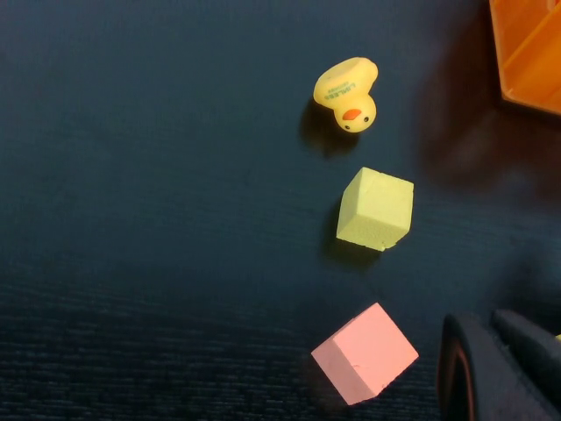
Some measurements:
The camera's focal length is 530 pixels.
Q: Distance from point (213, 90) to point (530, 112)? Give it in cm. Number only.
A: 28.4
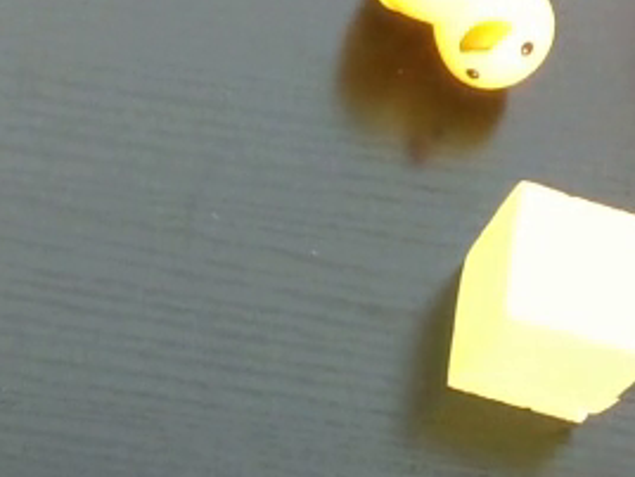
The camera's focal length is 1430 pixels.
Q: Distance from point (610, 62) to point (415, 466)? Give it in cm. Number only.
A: 14.8
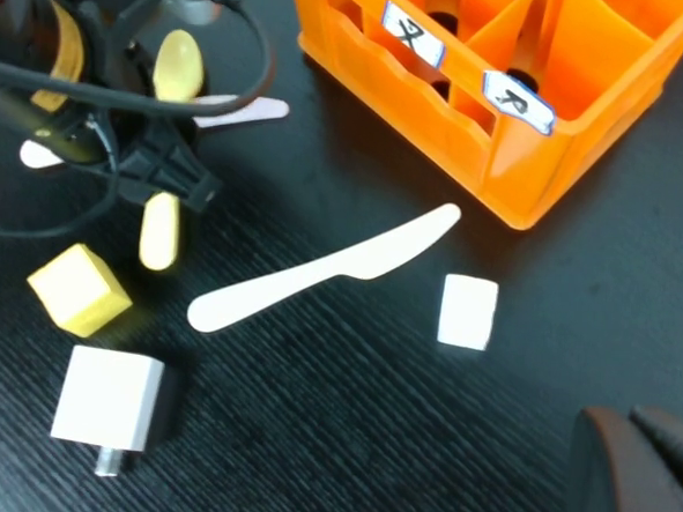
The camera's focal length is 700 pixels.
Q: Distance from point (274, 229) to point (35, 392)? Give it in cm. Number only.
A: 16.8
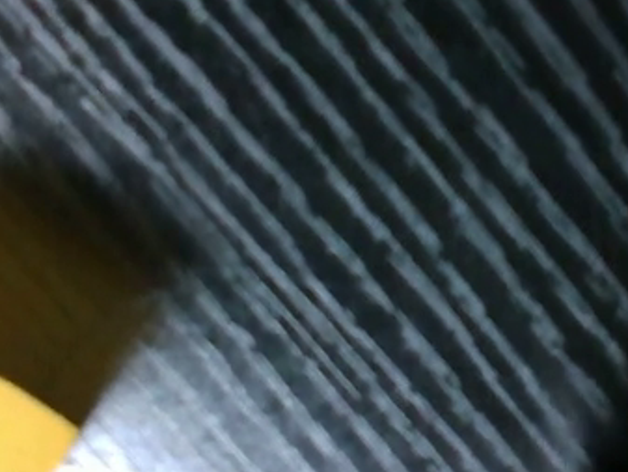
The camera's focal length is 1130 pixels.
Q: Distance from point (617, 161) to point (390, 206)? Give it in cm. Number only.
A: 2.3
